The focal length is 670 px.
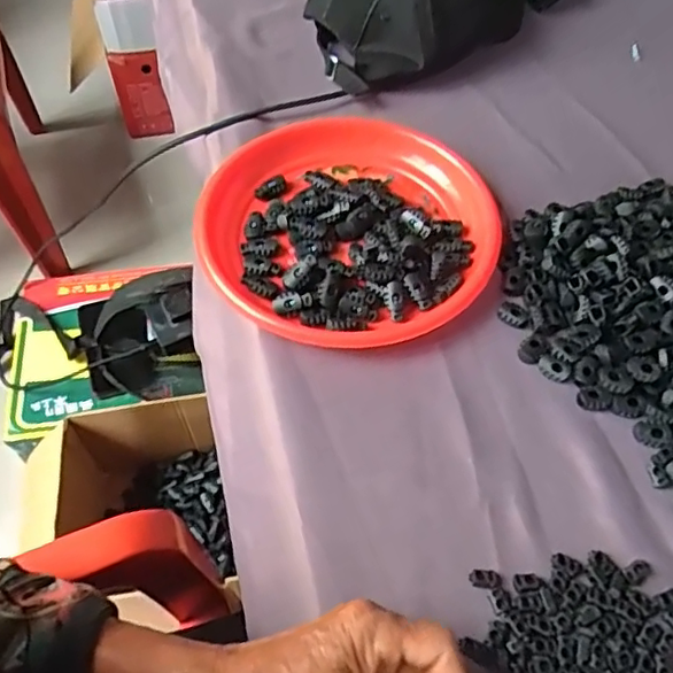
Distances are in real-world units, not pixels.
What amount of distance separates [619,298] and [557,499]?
15.8cm

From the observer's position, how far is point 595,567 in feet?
1.265

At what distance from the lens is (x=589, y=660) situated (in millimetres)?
360

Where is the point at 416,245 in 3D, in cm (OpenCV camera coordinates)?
(5.8, -6.7, 48.6)

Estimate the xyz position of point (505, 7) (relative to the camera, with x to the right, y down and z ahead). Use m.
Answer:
(0.151, -0.293, 0.593)

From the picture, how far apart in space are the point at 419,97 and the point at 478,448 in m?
0.344

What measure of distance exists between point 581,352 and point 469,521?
14.5 cm

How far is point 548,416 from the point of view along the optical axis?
0.443 m

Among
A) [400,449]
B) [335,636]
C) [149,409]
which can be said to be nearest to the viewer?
[335,636]

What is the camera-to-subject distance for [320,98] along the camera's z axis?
0.604 meters

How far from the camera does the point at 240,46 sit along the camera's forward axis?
0.674 meters

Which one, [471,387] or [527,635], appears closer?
[527,635]

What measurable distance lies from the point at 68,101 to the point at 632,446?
1421 millimetres

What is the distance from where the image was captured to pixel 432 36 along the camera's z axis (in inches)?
23.16

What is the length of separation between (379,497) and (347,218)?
21.9 cm

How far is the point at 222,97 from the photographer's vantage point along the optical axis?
0.640 m

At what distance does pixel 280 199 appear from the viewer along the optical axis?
1.793ft

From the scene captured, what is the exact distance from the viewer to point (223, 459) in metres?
0.480

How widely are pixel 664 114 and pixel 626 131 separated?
55 millimetres

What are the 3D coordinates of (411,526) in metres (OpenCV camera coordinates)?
(0.046, 0.115, 0.403)

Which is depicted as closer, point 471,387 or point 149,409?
point 471,387

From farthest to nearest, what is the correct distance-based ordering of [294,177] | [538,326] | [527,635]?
[294,177]
[538,326]
[527,635]
